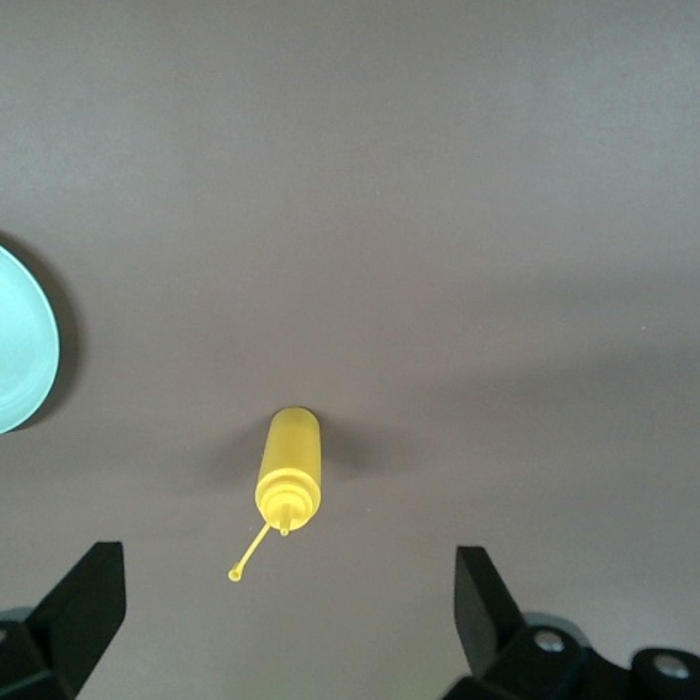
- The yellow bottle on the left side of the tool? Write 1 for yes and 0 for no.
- 1
